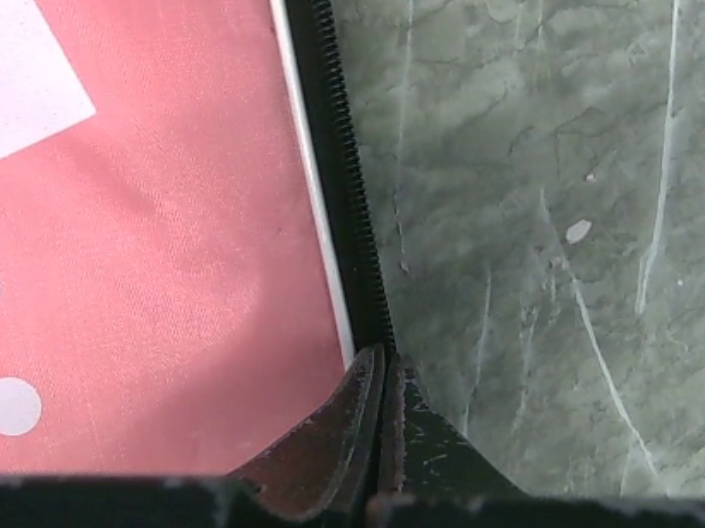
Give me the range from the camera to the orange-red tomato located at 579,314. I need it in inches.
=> Not in the image.
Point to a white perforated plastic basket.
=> White perforated plastic basket not visible.
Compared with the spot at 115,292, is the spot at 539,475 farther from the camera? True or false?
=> True.
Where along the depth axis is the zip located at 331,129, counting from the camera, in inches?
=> 6.6
